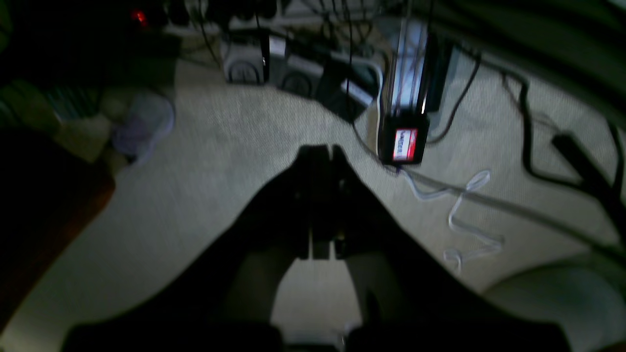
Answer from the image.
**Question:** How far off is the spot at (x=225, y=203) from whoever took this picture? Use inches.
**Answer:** Around 17.8 inches

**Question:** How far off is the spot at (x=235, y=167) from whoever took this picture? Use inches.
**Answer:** Around 16.4 inches

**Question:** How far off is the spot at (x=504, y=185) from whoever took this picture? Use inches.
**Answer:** Around 17.3 inches

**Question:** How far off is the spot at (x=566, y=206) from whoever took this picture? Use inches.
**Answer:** Around 17.9 inches

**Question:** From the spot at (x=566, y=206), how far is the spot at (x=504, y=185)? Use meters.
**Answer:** Around 0.125 meters

